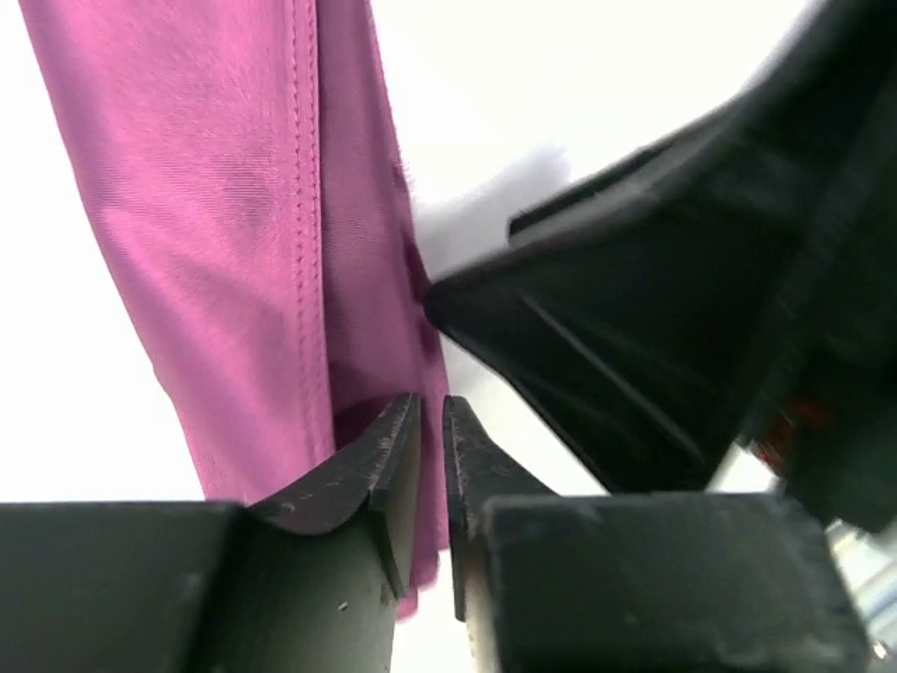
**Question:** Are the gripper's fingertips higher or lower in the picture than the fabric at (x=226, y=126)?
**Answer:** lower

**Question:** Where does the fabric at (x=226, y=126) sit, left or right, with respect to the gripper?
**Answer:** left

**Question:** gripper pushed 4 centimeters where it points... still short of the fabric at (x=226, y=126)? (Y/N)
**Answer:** Y

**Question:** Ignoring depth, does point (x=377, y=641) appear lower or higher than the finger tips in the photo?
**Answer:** lower

